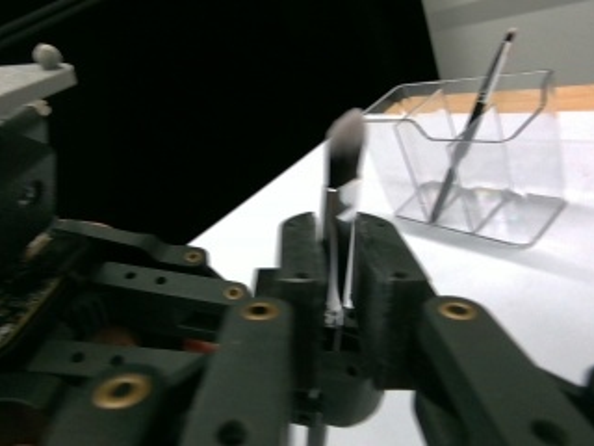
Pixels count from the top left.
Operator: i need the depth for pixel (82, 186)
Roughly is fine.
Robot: About 90cm.
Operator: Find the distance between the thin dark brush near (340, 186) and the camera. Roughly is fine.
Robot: About 9cm.
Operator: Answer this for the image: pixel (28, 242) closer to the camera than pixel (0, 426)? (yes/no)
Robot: No.
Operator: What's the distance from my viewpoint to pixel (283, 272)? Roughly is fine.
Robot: About 8cm.
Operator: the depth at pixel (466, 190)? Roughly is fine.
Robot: About 28cm.
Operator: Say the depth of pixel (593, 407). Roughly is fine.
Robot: About 5cm.
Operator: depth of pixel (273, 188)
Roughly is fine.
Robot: About 54cm.
